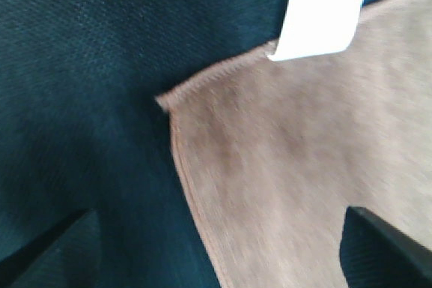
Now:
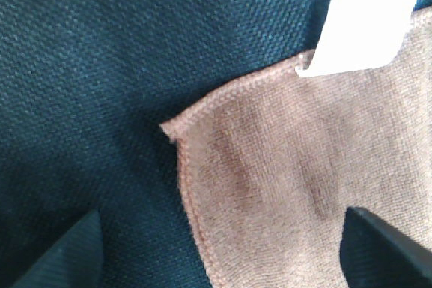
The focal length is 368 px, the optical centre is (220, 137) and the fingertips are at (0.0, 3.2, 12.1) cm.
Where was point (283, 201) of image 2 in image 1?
[259, 166]
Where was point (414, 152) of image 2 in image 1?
[370, 124]
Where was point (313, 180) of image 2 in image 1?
[285, 149]
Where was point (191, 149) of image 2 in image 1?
[181, 121]
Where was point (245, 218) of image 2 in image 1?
[228, 181]
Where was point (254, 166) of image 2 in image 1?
[235, 136]
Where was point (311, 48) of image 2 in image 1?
[278, 37]
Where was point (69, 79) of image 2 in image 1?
[80, 63]
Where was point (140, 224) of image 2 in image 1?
[140, 186]
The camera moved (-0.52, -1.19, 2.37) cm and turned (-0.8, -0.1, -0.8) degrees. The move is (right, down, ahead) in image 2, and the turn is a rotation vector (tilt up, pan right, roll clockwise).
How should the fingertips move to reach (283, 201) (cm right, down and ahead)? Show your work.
Same point in image 1: (259, 166)
Lens distortion: small
With the camera's turn undone = (259, 166) rotated by (0.8, 0.1, 0.8) degrees = (259, 161)
Disparity in y = 161 - 201 = -40 px
Pixels from centre = 161 - 137 = 24 px
Depth = (focal length × move down - pixels from centre × move ahead) / disparity = (368 × (-1.19) - 24 × 2.37) / (-40) = (-437.92 - 56.88) / (-40) = -494.8 / (-40) = 12.4 cm
Right of the camera = (x - centre x) × depth / focal length = (283 - 220) × 12.4 / 368 = 2.1 cm
Down from the camera = (y - centre y) × depth / focal length = (201 - 137) × 12.4 / 368 = 2.2 cm
From the fingertips = (right, down, depth) - fingertips = (2.1, 2.2, 12.4) - (0.0, 3.2, 12.1) = (2.1, -1.0, 0.3) cm
If I closed now, would that point be between the fingertips? maybe
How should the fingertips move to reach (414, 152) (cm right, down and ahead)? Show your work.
Same point in image 1: (370, 124)
Lens distortion: small
With the camera's turn undone = (370, 124) rotated by (0.8, 0.1, 0.8) degrees = (371, 121)
Disparity in x = 371 - 414 = -43 px
Pixels from centre = 371 - 220 = 151 px
Depth = (focal length × move right - pixels from centre × move ahead) / disparity = (368 × (-0.52) - 151 × 2.37) / (-43) = (-191.36 - 357.87) / (-43) = -549.23 / (-43) = 12.8 cm
Right of the camera = (x - centre x) × depth / focal length = (414 - 220) × 12.8 / 368 = 6.7 cm
Down from the camera = (y - centre y) × depth / focal length = (152 - 137) × 12.8 / 368 = 0.5 cm
From the fingertips = (right, down, depth) - fingertips = (6.7, 0.5, 12.8) - (0.0, 3.2, 12.1) = (6.7, -2.7, 0.7) cm
If I closed now, would that point be between the fingertips? no
